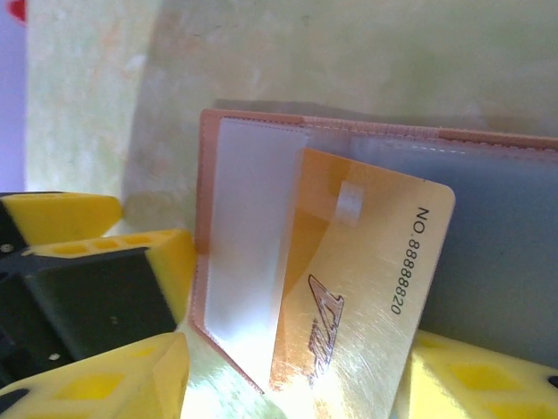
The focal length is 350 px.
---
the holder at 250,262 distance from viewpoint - 12.2 centimeters
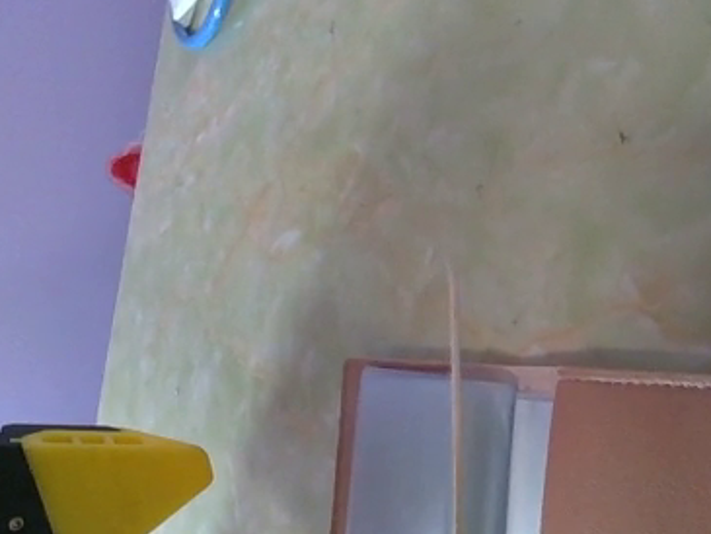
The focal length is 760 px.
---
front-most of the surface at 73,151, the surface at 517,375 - The surface at 517,375
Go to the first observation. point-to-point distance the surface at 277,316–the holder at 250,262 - 2.1 centimeters
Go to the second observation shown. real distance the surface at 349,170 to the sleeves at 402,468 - 12.3 centimeters
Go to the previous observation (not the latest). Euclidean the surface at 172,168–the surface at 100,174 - 10.7 centimeters
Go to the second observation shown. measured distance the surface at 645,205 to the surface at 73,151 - 57.4 centimeters
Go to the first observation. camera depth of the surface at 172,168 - 18.4 centimeters
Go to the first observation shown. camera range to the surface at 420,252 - 7.1 centimeters
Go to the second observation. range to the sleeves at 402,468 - 21.2 centimeters
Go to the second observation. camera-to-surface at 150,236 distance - 53.6 centimeters
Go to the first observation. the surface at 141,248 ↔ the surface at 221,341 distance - 5.1 centimeters
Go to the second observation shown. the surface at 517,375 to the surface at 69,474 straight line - 16.4 centimeters
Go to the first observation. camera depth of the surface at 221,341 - 14.0 centimeters
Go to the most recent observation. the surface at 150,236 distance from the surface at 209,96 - 11.9 centimeters
